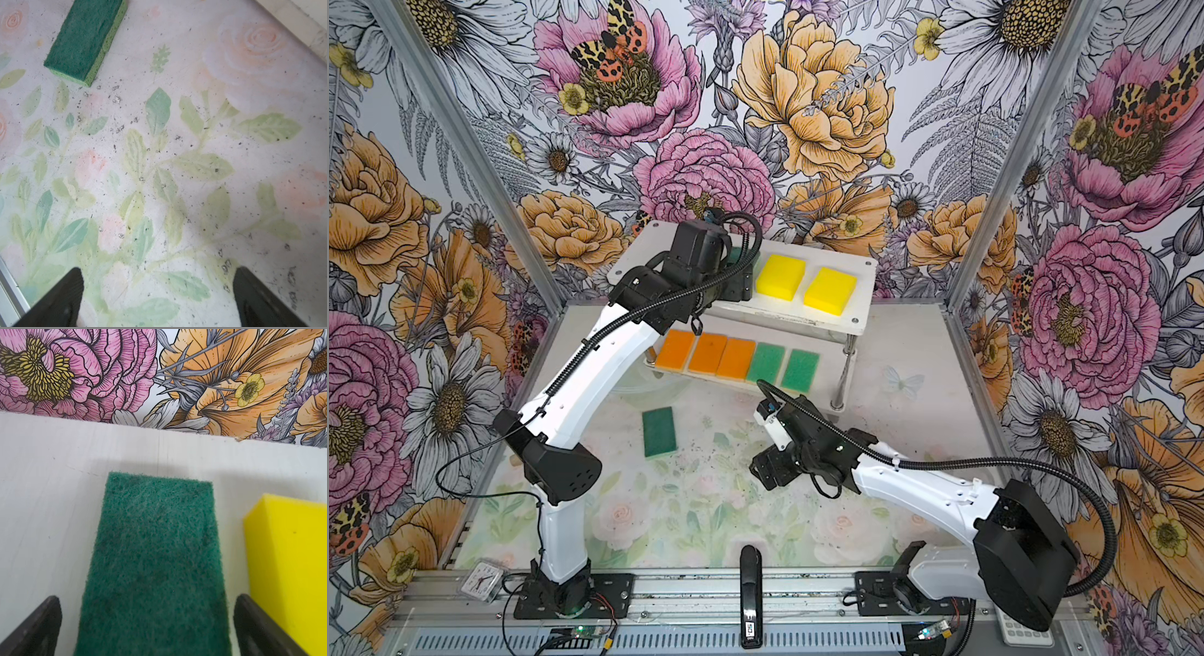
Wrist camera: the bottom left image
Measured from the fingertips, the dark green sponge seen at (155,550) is 0.027 metres away.
